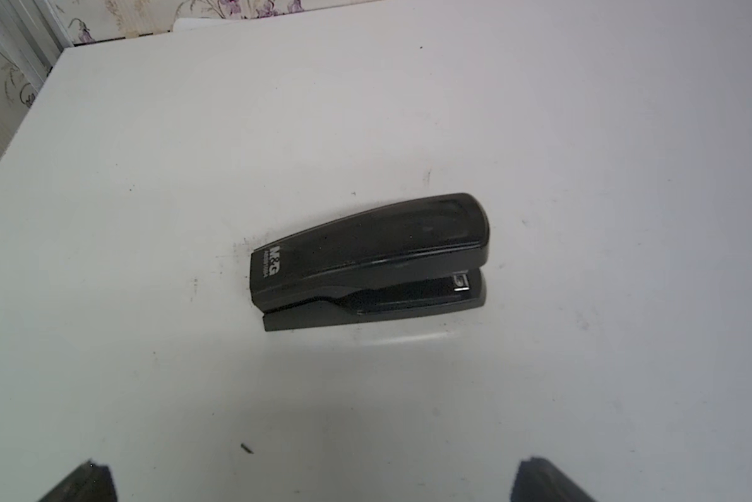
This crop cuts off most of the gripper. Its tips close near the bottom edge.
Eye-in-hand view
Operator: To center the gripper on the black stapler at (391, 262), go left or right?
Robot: From what I can see, right.
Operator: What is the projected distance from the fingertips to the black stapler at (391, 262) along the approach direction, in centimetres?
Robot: About 8.5 cm.
